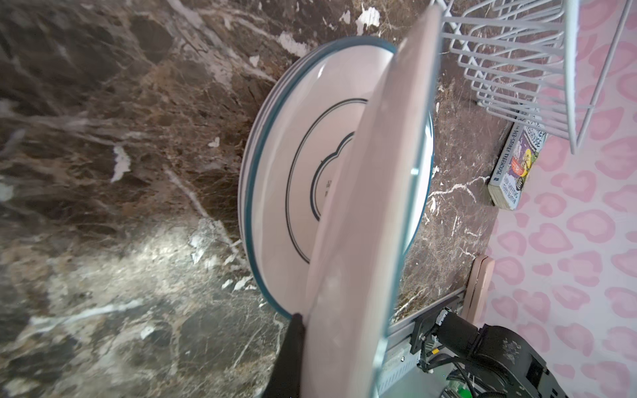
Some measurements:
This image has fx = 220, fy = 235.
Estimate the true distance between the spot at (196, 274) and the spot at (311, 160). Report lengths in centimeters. ~10.2 centimeters
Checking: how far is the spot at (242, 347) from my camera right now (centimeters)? ~18.1 centimeters
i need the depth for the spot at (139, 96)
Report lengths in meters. ~0.107 meters
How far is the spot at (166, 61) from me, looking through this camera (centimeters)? ~11.0 centimeters
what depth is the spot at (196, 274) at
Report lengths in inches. ~5.7 inches
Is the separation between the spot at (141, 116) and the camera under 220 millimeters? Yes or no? yes
